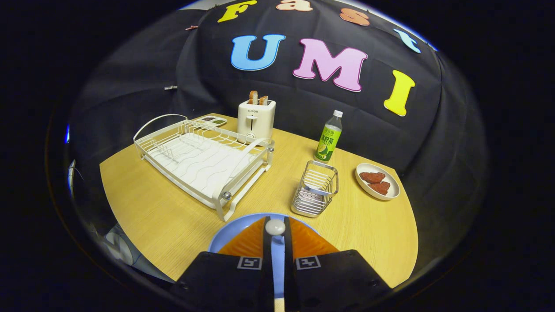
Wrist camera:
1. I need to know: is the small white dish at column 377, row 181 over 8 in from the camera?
yes
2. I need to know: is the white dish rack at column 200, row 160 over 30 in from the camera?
no
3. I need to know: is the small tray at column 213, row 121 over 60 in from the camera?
no
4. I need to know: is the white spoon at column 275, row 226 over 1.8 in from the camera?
yes
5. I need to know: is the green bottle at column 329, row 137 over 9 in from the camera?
yes
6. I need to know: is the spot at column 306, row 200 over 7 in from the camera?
yes
